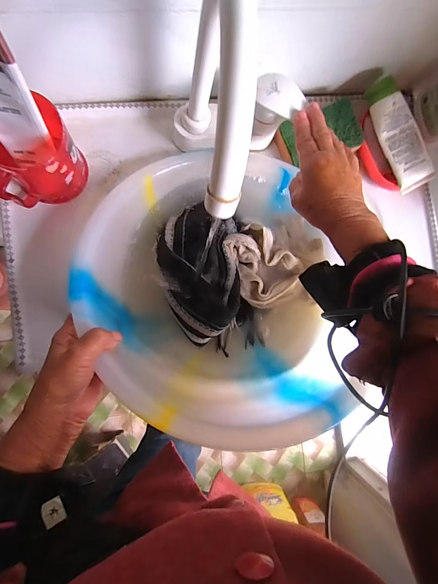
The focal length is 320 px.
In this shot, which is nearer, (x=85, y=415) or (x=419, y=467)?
(x=419, y=467)

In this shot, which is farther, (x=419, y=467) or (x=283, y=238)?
(x=283, y=238)

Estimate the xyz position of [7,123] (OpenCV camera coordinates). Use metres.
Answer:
(-0.215, -0.172, 0.323)

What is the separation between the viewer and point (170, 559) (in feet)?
0.59

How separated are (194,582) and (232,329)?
0.952 ft

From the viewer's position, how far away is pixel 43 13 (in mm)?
305

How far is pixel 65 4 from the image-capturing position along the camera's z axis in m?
0.29

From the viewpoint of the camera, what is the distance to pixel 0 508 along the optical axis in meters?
0.25

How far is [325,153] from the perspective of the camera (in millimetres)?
342

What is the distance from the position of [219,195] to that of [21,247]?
1.019ft

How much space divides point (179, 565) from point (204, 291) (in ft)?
0.88

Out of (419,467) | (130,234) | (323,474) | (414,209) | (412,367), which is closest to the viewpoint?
(419,467)

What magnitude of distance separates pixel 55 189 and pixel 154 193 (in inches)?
4.64

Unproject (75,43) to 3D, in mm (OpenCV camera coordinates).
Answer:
(-154, -268, 341)

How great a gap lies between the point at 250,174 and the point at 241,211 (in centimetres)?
5.3

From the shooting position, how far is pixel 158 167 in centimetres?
38.2

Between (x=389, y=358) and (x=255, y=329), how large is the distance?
0.648 ft

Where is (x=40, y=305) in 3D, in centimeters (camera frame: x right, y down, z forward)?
(-22.6, 1.7, 40.1)

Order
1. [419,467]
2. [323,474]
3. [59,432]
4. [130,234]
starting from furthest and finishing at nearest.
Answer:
[323,474], [130,234], [59,432], [419,467]

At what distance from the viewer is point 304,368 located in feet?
1.38

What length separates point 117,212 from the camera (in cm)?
37.0

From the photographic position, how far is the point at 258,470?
1155 mm

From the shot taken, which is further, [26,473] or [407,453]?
[26,473]
